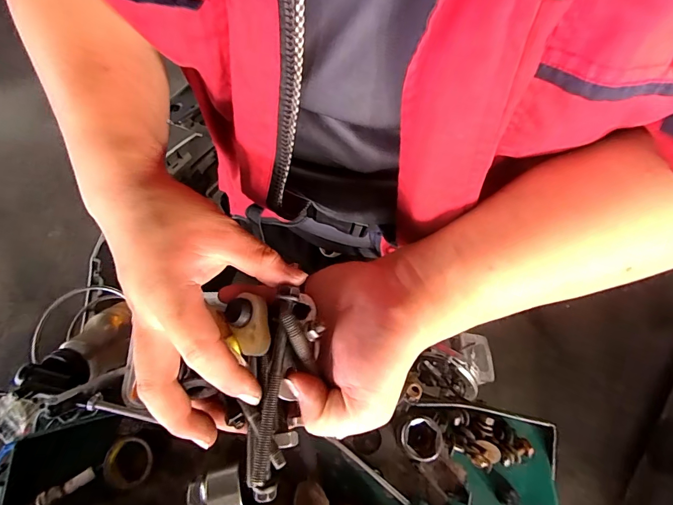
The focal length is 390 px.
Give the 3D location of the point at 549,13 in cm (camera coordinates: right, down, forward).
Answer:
(7.8, -8.8, 14.4)

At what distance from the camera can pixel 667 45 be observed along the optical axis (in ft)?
0.505

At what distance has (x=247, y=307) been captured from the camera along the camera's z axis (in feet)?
0.787

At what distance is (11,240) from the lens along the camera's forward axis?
1325 mm

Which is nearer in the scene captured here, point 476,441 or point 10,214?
point 476,441

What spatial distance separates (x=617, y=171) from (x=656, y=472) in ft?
4.272

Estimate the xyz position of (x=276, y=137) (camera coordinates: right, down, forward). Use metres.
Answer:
(-0.038, -0.071, 0.237)

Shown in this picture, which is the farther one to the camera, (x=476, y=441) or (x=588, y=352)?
(x=588, y=352)

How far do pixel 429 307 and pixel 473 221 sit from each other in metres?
0.065

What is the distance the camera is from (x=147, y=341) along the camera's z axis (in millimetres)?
217

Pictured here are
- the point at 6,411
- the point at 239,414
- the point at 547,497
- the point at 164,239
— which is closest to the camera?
the point at 164,239

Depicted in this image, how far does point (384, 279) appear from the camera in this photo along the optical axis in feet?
0.799

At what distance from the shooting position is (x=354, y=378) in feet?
0.694

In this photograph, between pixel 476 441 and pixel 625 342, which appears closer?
pixel 476 441

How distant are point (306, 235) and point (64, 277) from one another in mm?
1146

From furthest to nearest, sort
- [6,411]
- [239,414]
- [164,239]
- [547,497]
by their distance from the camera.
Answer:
[6,411]
[547,497]
[239,414]
[164,239]

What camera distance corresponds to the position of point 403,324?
0.223 m

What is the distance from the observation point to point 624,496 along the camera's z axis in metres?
1.105

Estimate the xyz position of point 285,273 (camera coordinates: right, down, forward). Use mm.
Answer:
(-32, 13, 239)

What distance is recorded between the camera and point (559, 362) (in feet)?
4.236

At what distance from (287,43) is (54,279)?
1425 mm

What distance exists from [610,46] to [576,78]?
1.6cm

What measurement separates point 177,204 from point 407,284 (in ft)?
0.485
